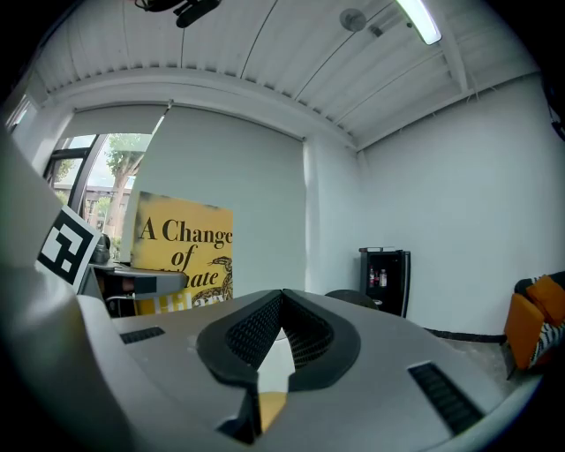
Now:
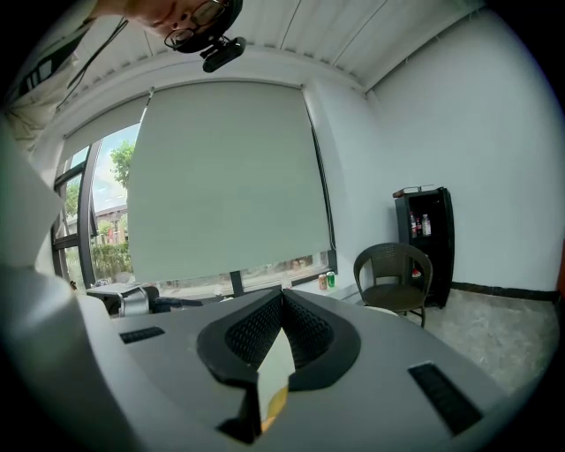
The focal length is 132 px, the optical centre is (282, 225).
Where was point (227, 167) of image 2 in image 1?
[226, 204]
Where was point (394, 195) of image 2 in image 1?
[360, 250]
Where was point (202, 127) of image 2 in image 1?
[210, 159]
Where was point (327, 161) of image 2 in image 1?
[310, 212]
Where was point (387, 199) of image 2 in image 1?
[354, 251]
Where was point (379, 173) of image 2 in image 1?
[352, 227]
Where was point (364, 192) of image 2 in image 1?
[336, 244]
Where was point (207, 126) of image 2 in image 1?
[215, 160]
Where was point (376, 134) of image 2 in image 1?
[358, 191]
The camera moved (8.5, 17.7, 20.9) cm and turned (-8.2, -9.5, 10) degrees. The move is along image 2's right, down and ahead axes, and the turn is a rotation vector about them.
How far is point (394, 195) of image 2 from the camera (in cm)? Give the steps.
Same point in image 1: (360, 250)
Lens distortion: too large to triangulate
Depth by eye: about 103.6 cm
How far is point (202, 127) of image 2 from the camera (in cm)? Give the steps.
Same point in image 1: (210, 159)
Lens distortion: too large to triangulate
Depth by eye: about 87.8 cm
